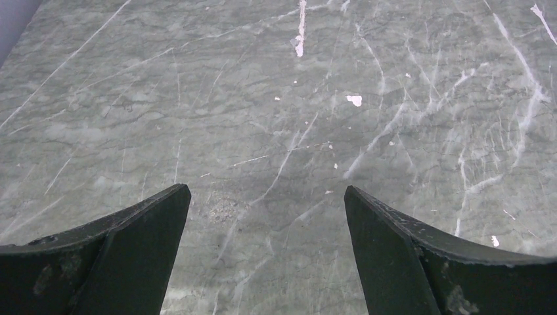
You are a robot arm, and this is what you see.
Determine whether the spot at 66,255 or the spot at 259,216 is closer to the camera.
The spot at 66,255.
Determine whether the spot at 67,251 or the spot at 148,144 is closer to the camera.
The spot at 67,251.
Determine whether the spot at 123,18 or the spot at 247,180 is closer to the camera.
The spot at 247,180.
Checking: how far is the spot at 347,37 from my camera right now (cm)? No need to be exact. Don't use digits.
Twenty-six centimetres.
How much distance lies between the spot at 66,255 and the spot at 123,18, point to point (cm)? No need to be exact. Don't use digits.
Thirty centimetres.
